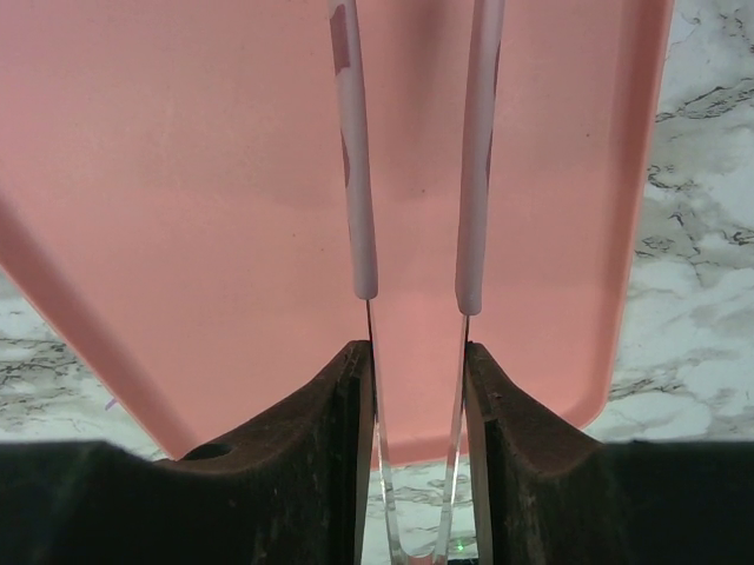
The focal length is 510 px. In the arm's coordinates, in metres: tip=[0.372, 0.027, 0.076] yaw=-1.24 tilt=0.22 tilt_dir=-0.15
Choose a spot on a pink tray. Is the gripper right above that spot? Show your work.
Pink tray: pixel (141, 175)
Going straight down, the gripper lands at: (408, 240)
Offset right in the image: about -0.086 m
Offset up in the image: about 0.034 m
Image right, in the arm's axes = (cos(yaw), sin(yaw)) = (cos(-1.24), sin(-1.24)) = (0.325, -0.946)
Image up, in the arm's axes = (-sin(yaw), cos(yaw)) = (0.946, 0.325)
Move = offset right * image right + offset up * image up = -0.086 * (0.325, -0.946) + 0.034 * (0.946, 0.325) = (0.004, 0.092) m
Target = tip + move = (0.372, 0.027) + (0.004, 0.092) = (0.376, 0.119) m
Length of the move = sqrt(0.004^2 + 0.092^2) = 0.092 m
Lined up (within 0.02 m)? 0.092 >= 0.02, so no
